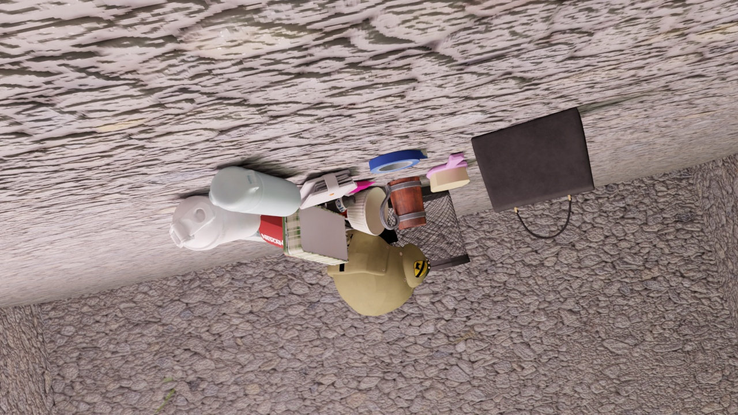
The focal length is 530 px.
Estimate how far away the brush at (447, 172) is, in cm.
113.6
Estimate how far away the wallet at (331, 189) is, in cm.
99.4
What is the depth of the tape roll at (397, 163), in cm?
93.7
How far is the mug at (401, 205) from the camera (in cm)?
123.6
